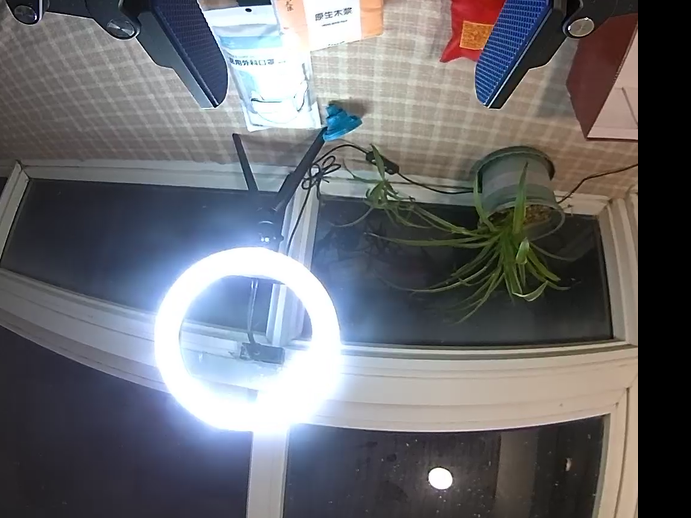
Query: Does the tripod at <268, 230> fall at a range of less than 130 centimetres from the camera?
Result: Yep
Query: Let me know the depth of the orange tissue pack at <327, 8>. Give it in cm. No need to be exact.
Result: ~29 centimetres
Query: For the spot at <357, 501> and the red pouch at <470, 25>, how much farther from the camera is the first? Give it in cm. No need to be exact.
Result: ~22 centimetres
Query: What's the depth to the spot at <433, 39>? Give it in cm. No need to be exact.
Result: ~37 centimetres
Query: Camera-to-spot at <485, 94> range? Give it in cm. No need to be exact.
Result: ~10 centimetres
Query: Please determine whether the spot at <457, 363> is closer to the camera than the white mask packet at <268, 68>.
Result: Nope
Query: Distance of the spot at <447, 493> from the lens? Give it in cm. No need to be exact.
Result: ~51 centimetres
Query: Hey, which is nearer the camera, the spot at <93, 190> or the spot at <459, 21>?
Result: The spot at <459, 21>
